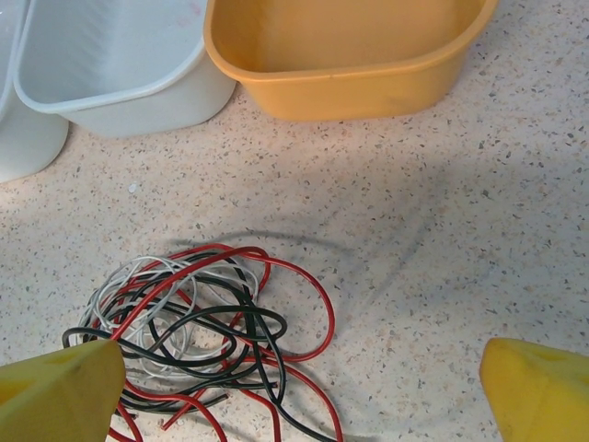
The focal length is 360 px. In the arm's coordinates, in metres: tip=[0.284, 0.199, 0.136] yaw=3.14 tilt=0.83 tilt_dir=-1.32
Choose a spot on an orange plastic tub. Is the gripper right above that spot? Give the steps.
Orange plastic tub: at (311, 59)
Where the gripper would land: (358, 354)
Offset right in the image ≈ -0.020 m
Offset up in the image ≈ 0.208 m
Image right, in the arm's axes = (cos(yaw), sin(yaw)) = (cos(3.14), sin(3.14)) = (-1.000, 0.002)
Image up, in the arm's axes = (-sin(yaw), cos(yaw)) = (-0.002, -1.000)
Move = offset right · image right + offset up · image up = -0.020 · (-1.000, 0.002) + 0.208 · (-0.002, -1.000) = (0.020, -0.208) m
Goal = tip + move = (0.284, 0.199) + (0.020, -0.208) = (0.304, -0.009) m
Distance to move = √(0.020² + (-0.208)²) = 0.209 m
Lined up (within 0.02 m)? 0.209 ≥ 0.02, so no
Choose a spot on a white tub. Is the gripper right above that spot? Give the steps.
White tub: at (123, 68)
Where the gripper would land: (358, 354)
Offset right in the image ≈ -0.193 m
Offset up in the image ≈ 0.244 m
Image right, in the arm's axes = (cos(yaw), sin(yaw)) = (cos(3.14), sin(3.14)) = (-1.000, 0.002)
Image up, in the arm's axes = (-sin(yaw), cos(yaw)) = (-0.002, -1.000)
Move = offset right · image right + offset up · image up = -0.193 · (-1.000, 0.002) + 0.244 · (-0.002, -1.000) = (0.193, -0.244) m
Goal = tip + move = (0.284, 0.199) + (0.193, -0.244) = (0.477, -0.045) m
Distance to move = √(0.193² + (-0.244)²) = 0.311 m
Lined up (within 0.02 m)? 0.311 ≥ 0.02, so no
